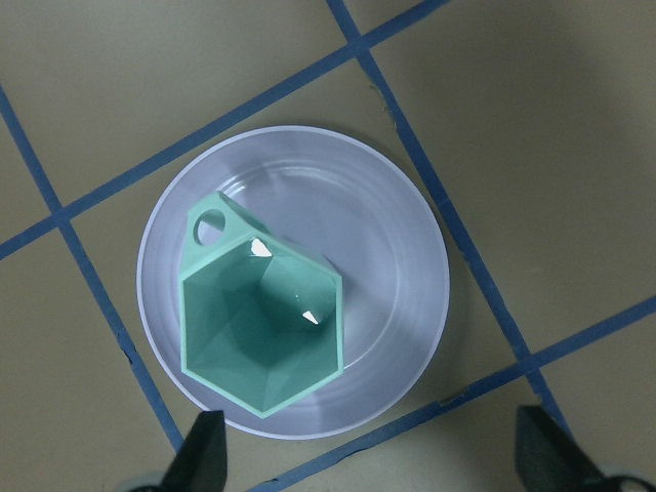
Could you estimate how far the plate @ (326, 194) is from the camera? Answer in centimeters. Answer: From the viewpoint of this photo, the plate @ (326, 194) is 31.3 cm away.
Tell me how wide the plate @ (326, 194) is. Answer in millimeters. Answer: The physical width of the plate @ (326, 194) comes out to 198 mm.
